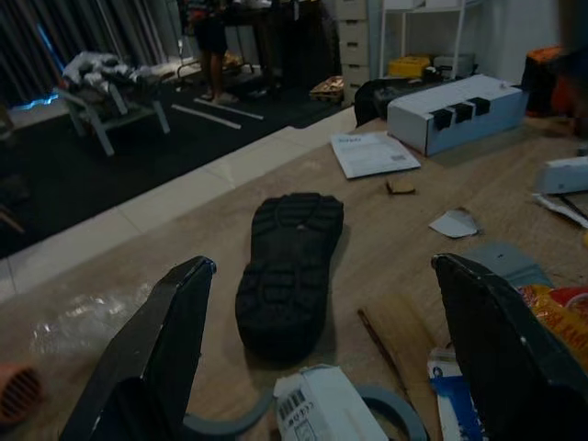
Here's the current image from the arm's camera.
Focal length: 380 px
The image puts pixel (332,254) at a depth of 15.6 inches.
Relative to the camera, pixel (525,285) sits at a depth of 11.6 inches.
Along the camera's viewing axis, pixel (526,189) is 17.8 inches out.
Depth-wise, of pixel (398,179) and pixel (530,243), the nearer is pixel (530,243).
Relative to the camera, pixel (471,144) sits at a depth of 22.6 inches.
